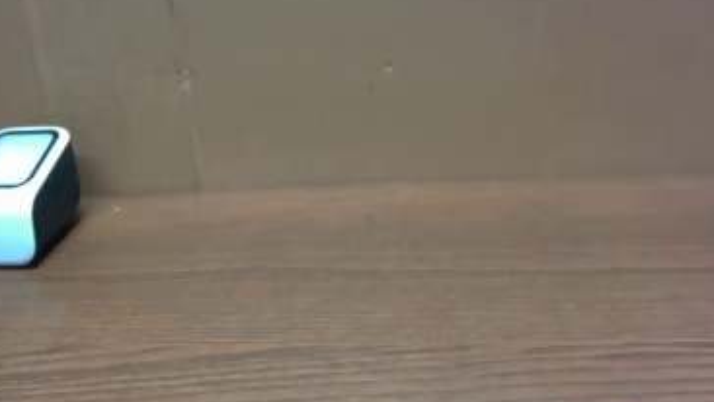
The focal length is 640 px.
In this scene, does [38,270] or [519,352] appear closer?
[519,352]

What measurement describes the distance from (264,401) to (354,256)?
17.4 centimetres

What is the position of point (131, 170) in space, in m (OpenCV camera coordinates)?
(-0.235, -0.032, 0.634)

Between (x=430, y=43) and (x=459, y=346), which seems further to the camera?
(x=430, y=43)

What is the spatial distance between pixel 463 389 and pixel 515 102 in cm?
32.5

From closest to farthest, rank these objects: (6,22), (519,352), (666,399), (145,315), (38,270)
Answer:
1. (666,399)
2. (519,352)
3. (145,315)
4. (38,270)
5. (6,22)

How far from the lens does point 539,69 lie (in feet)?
1.977

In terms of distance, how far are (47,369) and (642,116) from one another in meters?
0.549

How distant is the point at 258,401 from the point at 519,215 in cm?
30.3

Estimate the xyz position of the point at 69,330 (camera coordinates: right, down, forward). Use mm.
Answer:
(-205, 93, 425)

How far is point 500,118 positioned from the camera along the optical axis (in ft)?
2.036

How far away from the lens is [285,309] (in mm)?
448

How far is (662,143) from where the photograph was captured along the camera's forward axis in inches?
24.93

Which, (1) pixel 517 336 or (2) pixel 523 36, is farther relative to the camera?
(2) pixel 523 36

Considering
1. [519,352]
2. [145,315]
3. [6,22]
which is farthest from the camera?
[6,22]

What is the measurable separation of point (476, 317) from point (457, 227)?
13.1 cm

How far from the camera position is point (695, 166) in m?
0.643

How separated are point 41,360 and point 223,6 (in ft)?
1.136

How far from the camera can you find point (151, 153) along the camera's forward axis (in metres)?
0.626

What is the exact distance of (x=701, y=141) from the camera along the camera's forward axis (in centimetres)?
63.3

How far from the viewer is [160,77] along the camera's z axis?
23.46 inches

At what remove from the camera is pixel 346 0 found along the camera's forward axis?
573 millimetres

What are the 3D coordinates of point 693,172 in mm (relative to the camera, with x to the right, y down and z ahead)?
(310, -26, 642)
